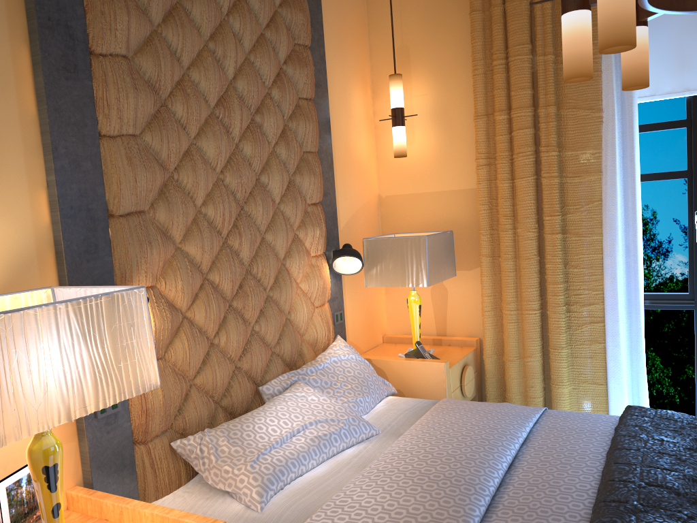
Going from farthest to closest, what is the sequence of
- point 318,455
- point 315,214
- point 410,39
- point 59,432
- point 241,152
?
point 410,39 > point 315,214 > point 241,152 > point 318,455 > point 59,432

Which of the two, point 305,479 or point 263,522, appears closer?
point 263,522

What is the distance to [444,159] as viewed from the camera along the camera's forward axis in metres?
4.06

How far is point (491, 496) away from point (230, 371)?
126 centimetres

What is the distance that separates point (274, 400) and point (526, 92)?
2284 mm

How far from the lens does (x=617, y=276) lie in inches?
137

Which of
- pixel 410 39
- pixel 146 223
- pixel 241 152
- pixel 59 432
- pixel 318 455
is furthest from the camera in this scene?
pixel 410 39

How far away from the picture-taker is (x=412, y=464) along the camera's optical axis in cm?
233

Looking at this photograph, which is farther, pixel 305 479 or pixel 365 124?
pixel 365 124

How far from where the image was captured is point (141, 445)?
235 cm

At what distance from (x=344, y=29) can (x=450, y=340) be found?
217cm

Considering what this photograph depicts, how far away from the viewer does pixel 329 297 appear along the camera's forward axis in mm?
3584

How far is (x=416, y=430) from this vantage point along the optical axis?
8.88 feet

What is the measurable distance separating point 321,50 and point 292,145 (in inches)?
29.5

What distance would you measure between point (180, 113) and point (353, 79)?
70.7 inches

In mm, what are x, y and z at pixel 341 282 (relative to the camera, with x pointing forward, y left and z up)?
(3741, 44, -50)

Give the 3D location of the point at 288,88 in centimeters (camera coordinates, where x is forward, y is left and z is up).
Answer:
(319, 31, 98)

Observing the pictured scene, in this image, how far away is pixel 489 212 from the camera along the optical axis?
3.79 meters

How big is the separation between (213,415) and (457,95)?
2.58 m

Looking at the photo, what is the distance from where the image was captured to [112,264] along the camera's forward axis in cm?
224

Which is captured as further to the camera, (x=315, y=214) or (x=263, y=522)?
(x=315, y=214)

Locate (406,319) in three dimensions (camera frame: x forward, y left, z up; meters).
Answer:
(4.35, -0.42, -0.33)

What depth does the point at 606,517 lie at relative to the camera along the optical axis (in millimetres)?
1864
